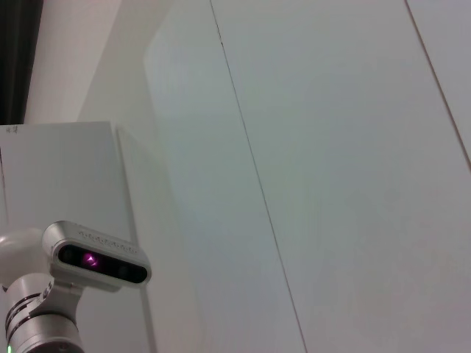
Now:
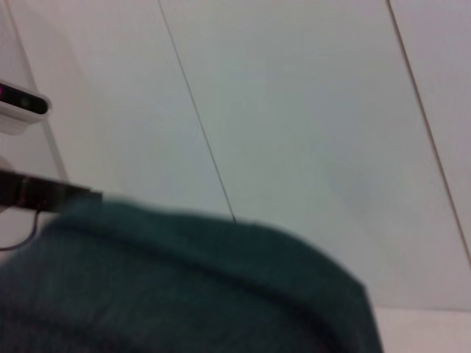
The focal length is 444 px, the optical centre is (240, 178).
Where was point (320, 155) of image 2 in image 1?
[407, 315]
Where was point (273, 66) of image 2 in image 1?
[358, 220]
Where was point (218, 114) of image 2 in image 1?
[300, 256]
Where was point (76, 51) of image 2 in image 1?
[173, 181]
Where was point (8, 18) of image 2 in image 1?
[117, 145]
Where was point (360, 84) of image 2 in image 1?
[450, 251]
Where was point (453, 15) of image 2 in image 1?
out of view
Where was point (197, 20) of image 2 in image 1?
[286, 170]
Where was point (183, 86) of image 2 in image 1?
[268, 225]
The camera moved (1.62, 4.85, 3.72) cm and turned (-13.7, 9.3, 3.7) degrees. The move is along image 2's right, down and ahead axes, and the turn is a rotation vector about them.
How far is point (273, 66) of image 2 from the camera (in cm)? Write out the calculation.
Match in image 1: (358, 220)
Lens distortion: small
With the camera's turn undone = (358, 220) rotated by (13.7, -9.3, -3.7) degrees = (283, 108)
Shift in y = 108 - 66 = 42 px
Pixels from centre = 108 - 178 = -70 px
Depth = (focal length × move down - pixels from centre × move ahead) / shift = (444 × 4.85 - (-70) × 3.72) / 42 = (2153.4 - (-260.4)) / 42 = 2413.8 / 42 = 57.5 cm
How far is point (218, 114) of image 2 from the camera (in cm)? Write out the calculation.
Match in image 1: (300, 256)
Lens distortion: small
With the camera's turn undone = (300, 256) rotated by (13.7, -9.3, -3.7) degrees = (228, 147)
Shift in y = 147 - 114 = 33 px
Pixels from centre = 147 - 178 = -31 px
Depth = (focal length × move down - pixels from centre × move ahead) / shift = (444 × 4.85 - (-31) × 3.72) / 33 = (2153.4 - (-115.32)) / 33 = 2268.72 / 33 = 68.7 cm
